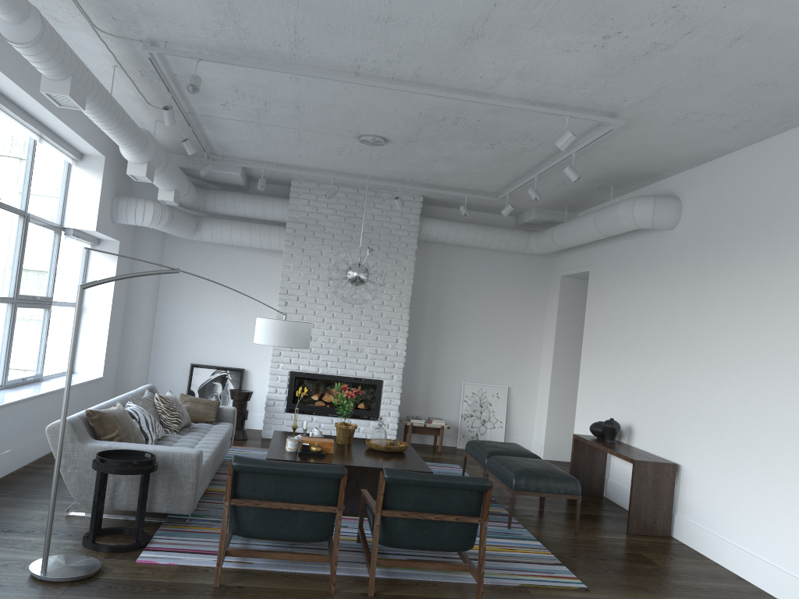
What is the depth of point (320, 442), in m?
5.77
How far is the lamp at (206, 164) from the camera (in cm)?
739.3
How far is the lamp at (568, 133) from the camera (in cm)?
496.2
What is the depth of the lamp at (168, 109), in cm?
544.6
